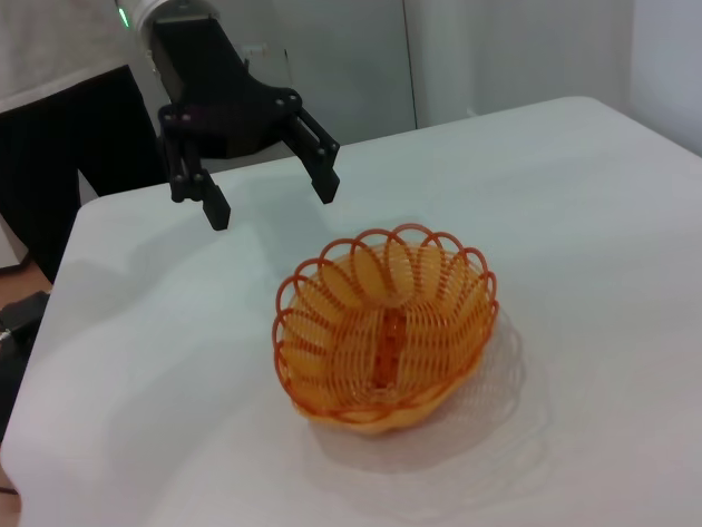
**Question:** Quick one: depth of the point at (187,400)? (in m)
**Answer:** ~0.44 m

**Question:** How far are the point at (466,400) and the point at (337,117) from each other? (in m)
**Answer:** ~1.50 m

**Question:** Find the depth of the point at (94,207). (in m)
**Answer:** ~0.70 m

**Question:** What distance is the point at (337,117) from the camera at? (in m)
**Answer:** ~1.83 m

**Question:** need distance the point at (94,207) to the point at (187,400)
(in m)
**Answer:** ~0.34 m

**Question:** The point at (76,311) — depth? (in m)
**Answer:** ~0.54 m

